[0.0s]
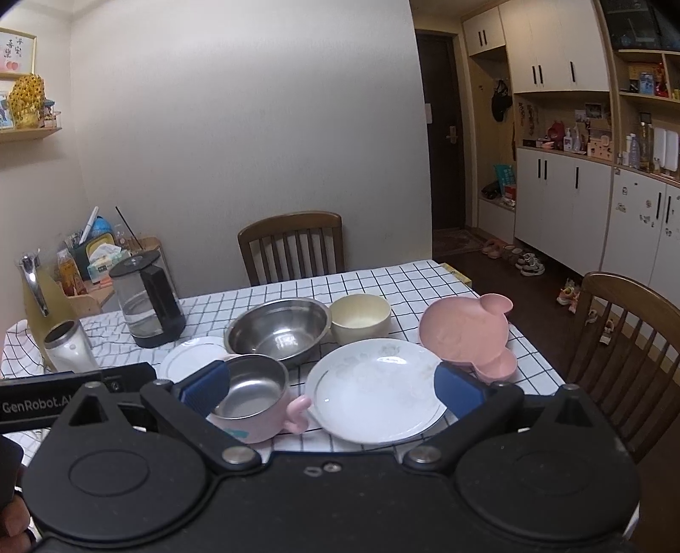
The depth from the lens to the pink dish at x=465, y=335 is 0.53 m.
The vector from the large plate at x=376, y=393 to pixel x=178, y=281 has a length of 1.29 m.
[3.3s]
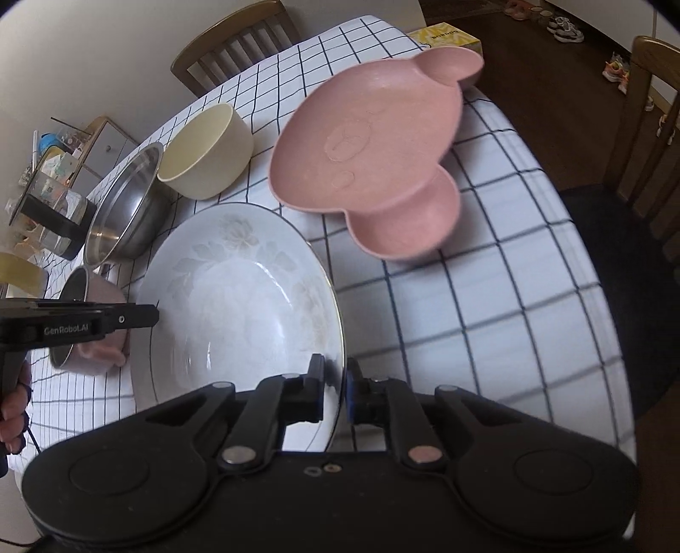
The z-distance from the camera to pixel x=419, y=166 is 0.21 m.
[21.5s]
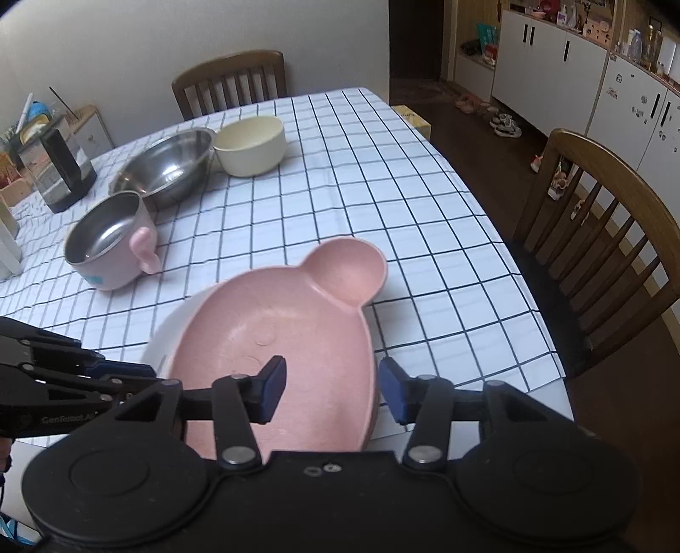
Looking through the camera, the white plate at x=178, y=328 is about 0.26 m away.
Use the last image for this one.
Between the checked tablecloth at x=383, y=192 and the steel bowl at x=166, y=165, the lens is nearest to the checked tablecloth.
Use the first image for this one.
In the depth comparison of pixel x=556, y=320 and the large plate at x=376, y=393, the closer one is the large plate at x=376, y=393.
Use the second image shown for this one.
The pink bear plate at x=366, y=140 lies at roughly 0.26 m from the camera.
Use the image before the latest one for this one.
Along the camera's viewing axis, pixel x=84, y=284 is 0.30 m out.
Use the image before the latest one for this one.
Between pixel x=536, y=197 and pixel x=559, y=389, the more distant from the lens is pixel x=536, y=197.
